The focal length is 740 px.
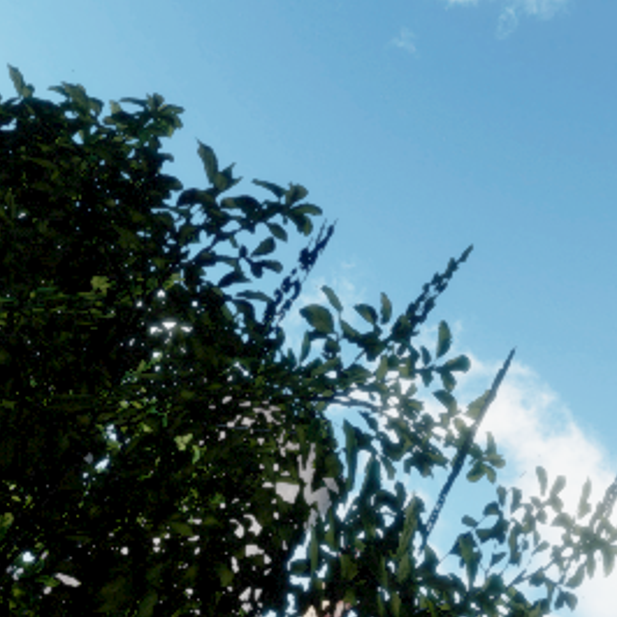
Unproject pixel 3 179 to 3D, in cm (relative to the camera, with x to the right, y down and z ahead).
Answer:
(-199, -85, 465)

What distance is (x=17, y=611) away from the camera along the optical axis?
18.8 feet

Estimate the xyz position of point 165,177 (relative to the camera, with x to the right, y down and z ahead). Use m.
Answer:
(-0.66, -0.61, 3.32)

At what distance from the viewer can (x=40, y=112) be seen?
4120mm

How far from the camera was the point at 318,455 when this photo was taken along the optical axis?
141 inches

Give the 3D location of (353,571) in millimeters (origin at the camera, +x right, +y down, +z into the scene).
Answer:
(303, 1880, 5515)

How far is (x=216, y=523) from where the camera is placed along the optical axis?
14.3 feet

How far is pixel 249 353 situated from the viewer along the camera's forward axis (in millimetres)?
8102

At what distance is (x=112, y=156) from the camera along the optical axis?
10.7ft

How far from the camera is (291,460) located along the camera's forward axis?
3.84 metres

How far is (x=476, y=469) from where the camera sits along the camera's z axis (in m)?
6.24

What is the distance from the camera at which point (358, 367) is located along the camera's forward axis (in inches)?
252
